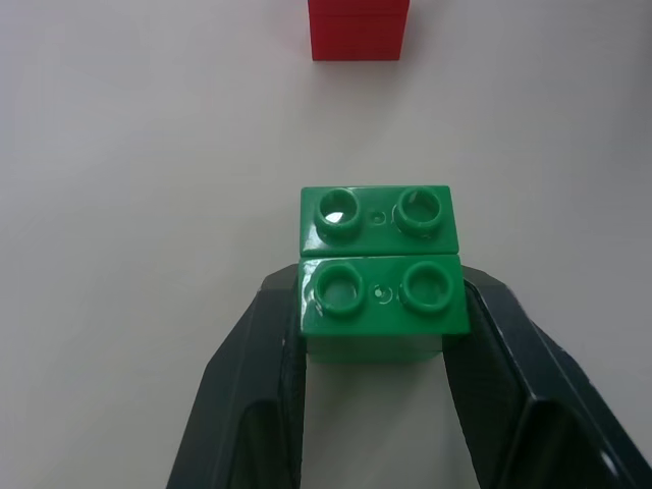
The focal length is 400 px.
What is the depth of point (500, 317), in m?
0.071
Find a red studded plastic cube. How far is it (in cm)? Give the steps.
Location: (359, 29)
Edges: (310, 30), (404, 30)
Size in the image = 404 - 310 = 94 px
True size ~ 3.2 cm
Depth = focal length * true size / size in the image = 400 * 3.2 / 94 = 13.6 cm
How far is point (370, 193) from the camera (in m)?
0.086
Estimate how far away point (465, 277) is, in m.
0.085
